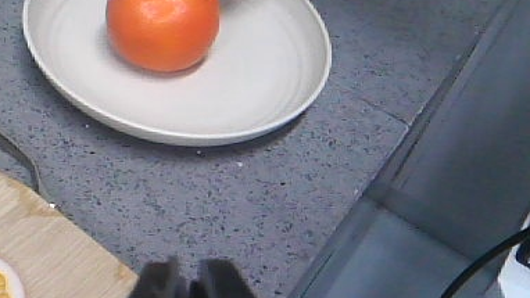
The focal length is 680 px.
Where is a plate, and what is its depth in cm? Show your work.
Pixel: (264, 71)
Opposite edges: (24, 24), (330, 58)
Size in pixels = √((330 − 24)² + (58 − 24)²) = 308 px
True size ≈ 19.4 cm
Distance = focal length × true size ÷ size in pixels = 680 × 19.4 ÷ 308 = 42.8 cm
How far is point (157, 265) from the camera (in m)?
0.119
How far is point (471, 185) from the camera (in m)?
1.288
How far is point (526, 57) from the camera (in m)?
1.071
